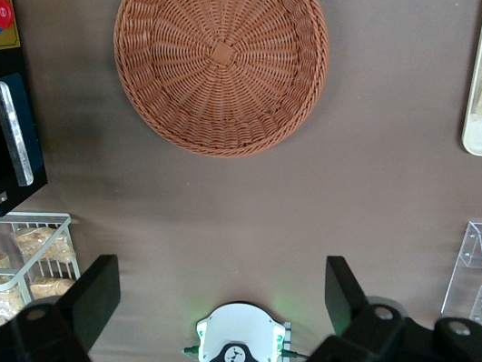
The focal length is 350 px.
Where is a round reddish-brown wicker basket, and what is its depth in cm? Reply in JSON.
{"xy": [221, 34], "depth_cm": 50.3}
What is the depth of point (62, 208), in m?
0.664
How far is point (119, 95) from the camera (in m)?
0.566
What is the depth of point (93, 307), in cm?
12.5
